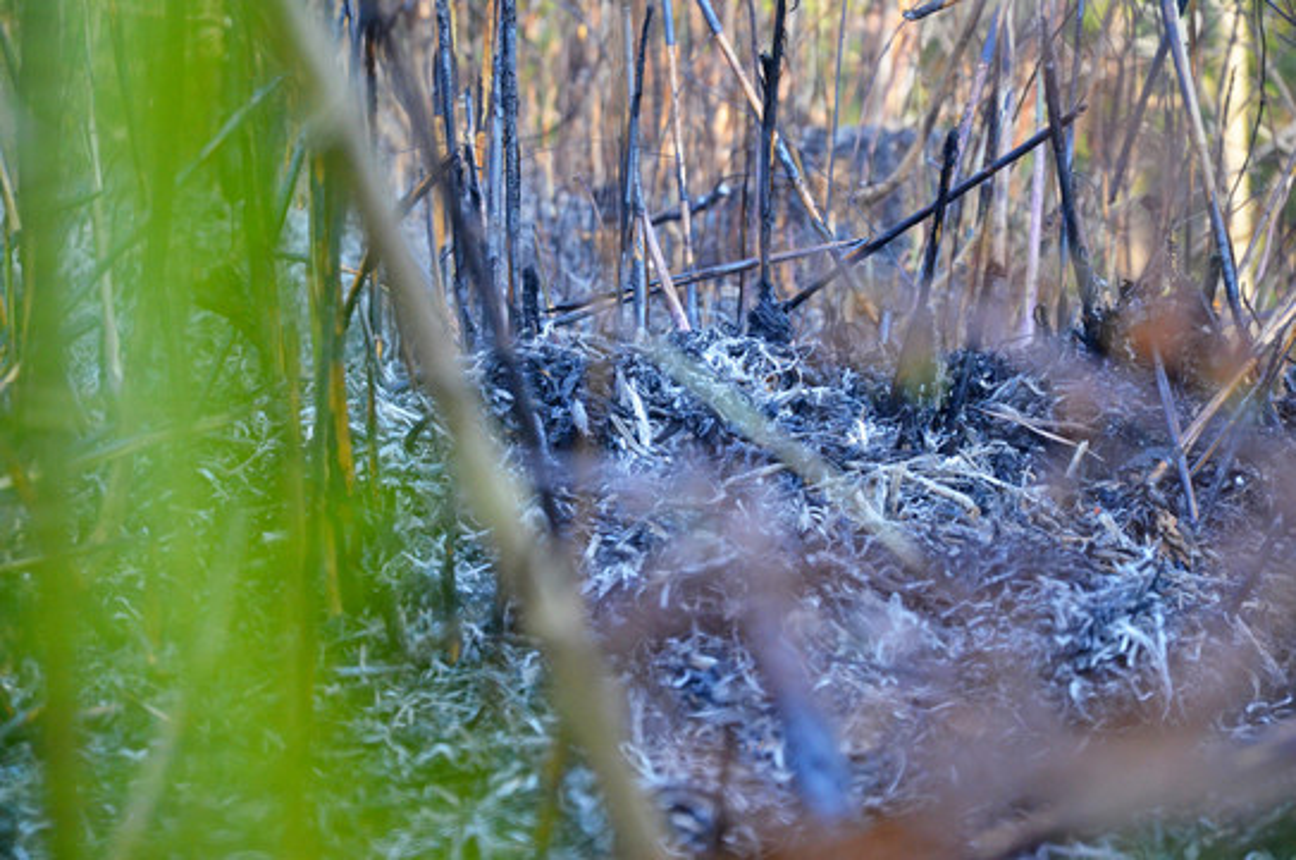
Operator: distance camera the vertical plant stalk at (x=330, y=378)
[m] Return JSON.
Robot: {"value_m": 1.530}
